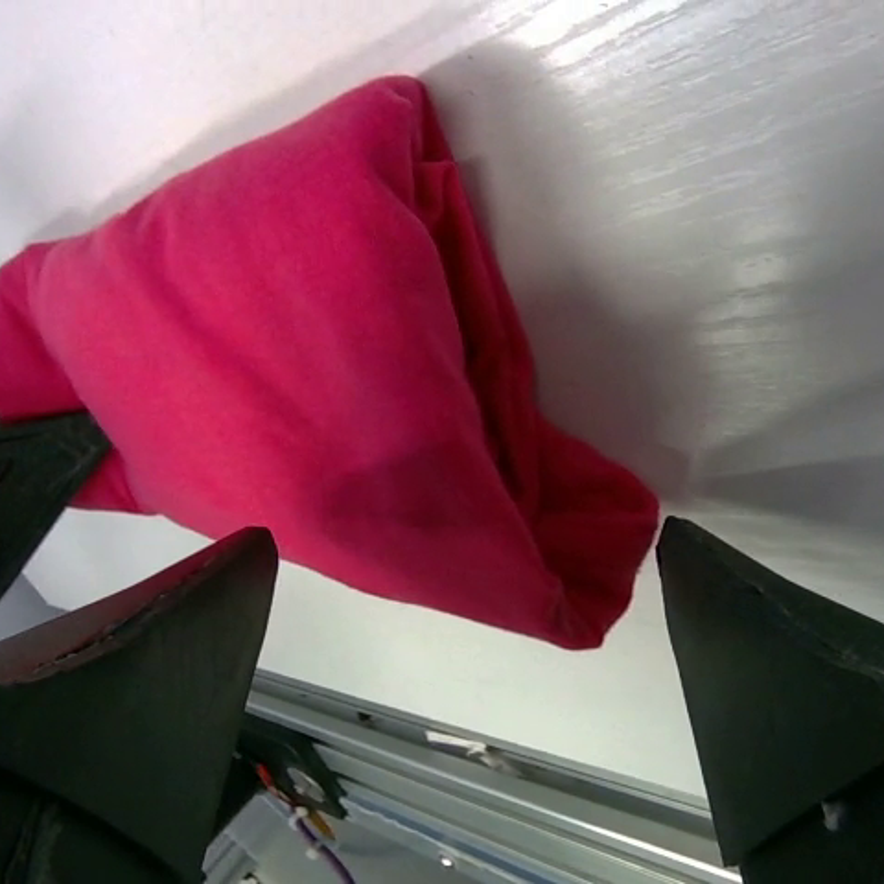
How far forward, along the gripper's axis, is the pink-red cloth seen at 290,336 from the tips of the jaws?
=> 22 millimeters
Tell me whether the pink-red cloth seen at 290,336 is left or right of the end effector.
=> Left
